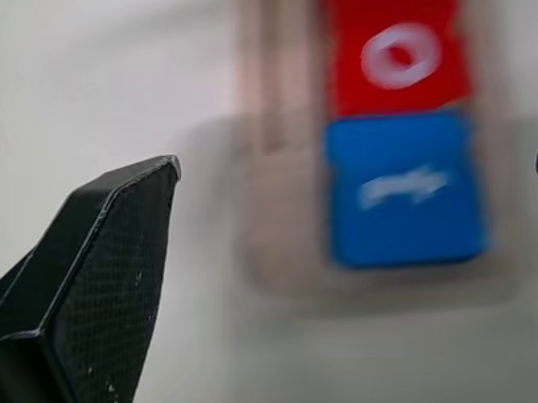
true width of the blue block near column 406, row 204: 30 mm
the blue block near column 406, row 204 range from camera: 106 mm
